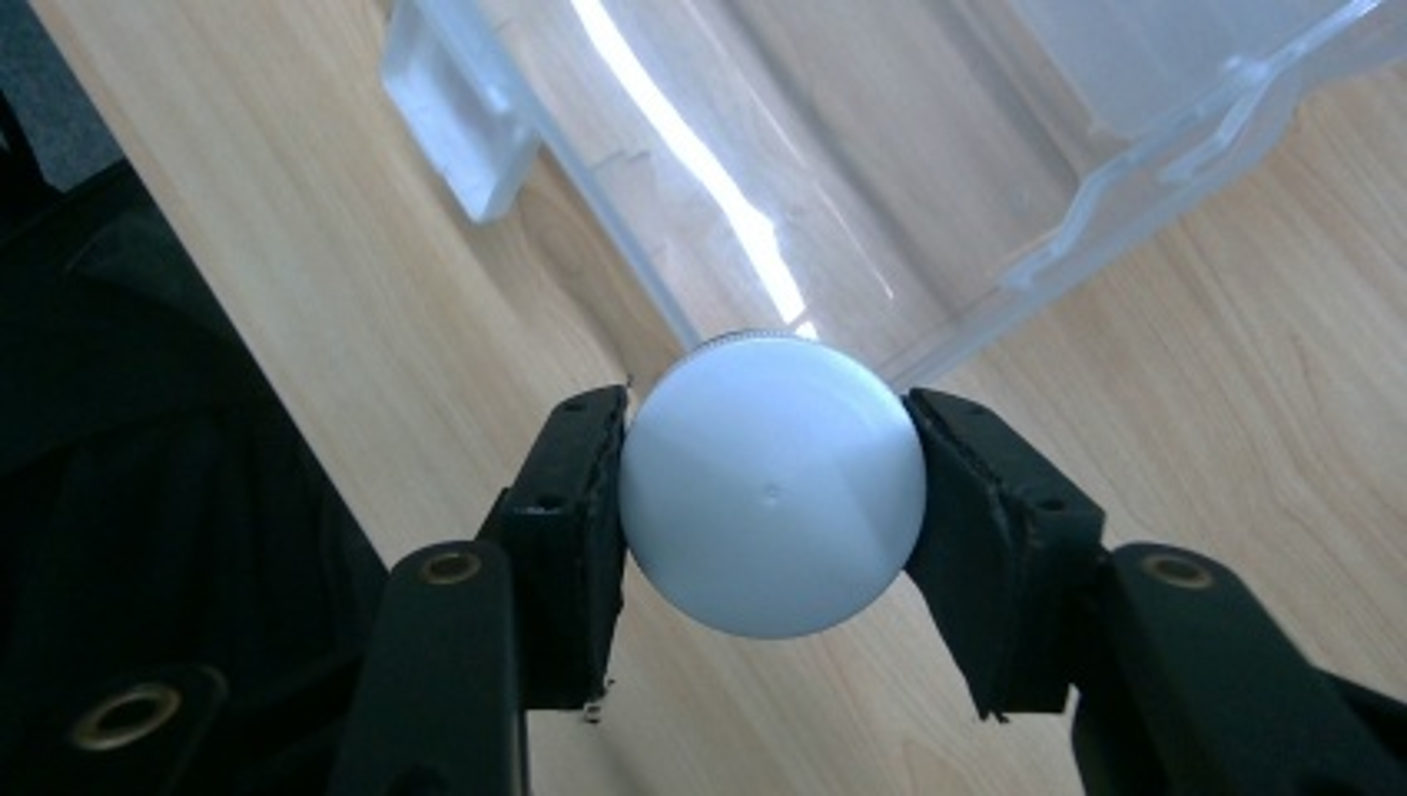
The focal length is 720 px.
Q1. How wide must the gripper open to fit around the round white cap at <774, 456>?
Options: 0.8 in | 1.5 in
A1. 1.5 in

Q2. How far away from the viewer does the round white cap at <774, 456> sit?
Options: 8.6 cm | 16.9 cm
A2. 8.6 cm

